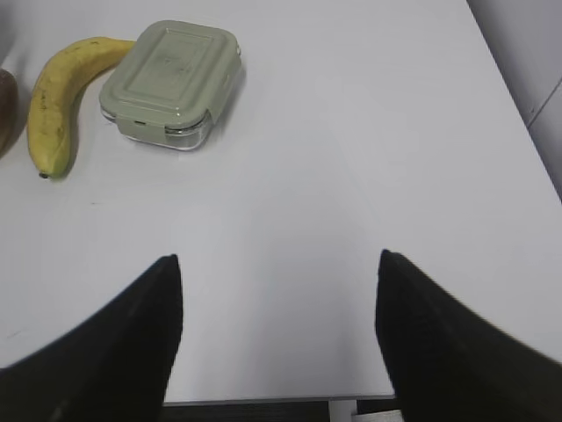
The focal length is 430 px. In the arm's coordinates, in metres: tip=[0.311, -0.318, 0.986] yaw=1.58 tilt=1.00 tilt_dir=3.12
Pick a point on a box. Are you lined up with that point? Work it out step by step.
Box: pixel (173, 81)
Spot straight below the gripper: (261, 402)
Error right in the picture ~ -0.087 m
Error up in the picture ~ 0.272 m
Picture right, in the arm's axes = (cos(yaw), sin(yaw)) = (cos(1.58), sin(1.58)) = (-0.009, 1.000)
Picture up, in the arm's axes = (-sin(yaw), cos(yaw)) = (-1.000, -0.009)
Move = error right * picture right + error up * picture up = -0.087 * (-0.009, 1.000) + 0.272 * (-1.000, -0.009) = (-0.271, -0.089) m
Target = tip + move = (0.311, -0.318) + (-0.271, -0.089) = (0.040, -0.407) m
Distance to move = sqrt((-0.271)**2 + (-0.089)**2) = 0.285 m
Lined up (within 0.02 m)? 0.285 >= 0.02, so no
